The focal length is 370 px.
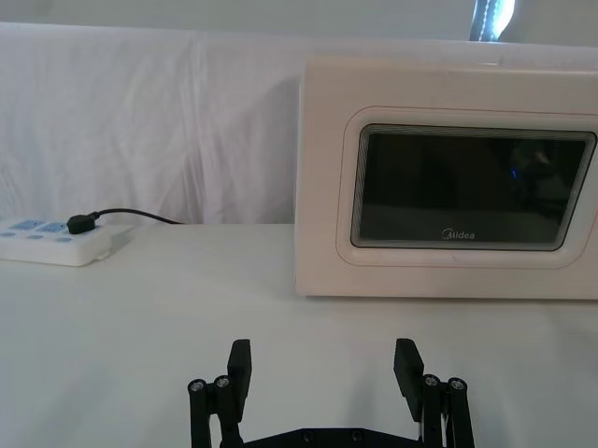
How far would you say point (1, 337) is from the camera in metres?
0.344

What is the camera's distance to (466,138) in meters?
0.345

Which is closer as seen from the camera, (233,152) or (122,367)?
(122,367)

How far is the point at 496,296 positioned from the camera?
1.340 ft

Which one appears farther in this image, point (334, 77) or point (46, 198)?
point (46, 198)

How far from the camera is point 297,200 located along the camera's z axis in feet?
1.182

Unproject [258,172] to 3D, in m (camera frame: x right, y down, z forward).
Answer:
(-0.079, -0.093, 0.665)

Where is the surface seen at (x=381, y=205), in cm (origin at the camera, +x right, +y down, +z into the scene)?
(7.8, -1.8, 36.8)

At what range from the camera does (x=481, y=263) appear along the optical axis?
1.289ft

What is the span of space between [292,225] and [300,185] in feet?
0.916

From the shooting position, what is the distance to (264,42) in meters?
0.599

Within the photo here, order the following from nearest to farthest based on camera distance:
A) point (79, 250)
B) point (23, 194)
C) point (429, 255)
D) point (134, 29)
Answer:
point (429, 255) → point (79, 250) → point (134, 29) → point (23, 194)

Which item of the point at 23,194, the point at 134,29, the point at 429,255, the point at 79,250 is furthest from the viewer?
the point at 23,194

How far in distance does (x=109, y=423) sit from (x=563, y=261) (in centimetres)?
45.3

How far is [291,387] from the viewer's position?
0.296 metres

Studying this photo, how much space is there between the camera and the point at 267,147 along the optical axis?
65.2cm

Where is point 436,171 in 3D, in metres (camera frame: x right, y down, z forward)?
(0.130, -0.051, 0.357)

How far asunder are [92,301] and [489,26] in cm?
95.1

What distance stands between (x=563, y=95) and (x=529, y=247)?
0.156 meters

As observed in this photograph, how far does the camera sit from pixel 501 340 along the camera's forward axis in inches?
14.10

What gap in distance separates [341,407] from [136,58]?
23.05 inches

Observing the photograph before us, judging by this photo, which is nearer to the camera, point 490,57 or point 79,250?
point 79,250

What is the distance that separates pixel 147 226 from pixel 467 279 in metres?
0.483
